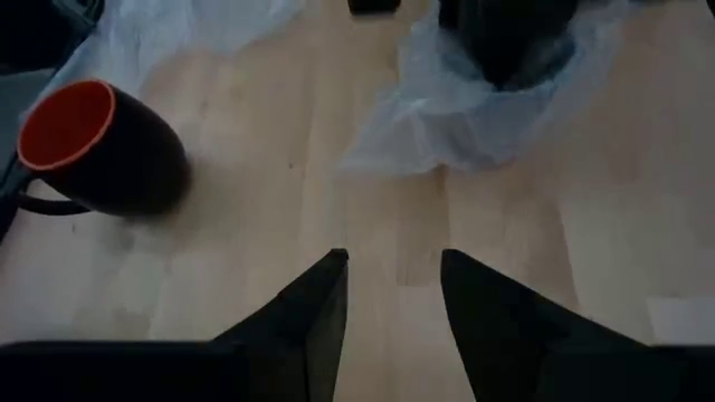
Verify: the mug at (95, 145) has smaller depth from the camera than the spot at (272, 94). Yes.
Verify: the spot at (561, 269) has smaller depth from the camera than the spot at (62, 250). Yes.
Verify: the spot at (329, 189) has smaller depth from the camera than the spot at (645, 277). No.
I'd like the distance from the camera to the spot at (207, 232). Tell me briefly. 0.339 m, roughly.
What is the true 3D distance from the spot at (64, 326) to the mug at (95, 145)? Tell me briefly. That's roughly 0.180 m.
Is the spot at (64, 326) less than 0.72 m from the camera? Yes.
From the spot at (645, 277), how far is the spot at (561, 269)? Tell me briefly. Just about 0.054 m.
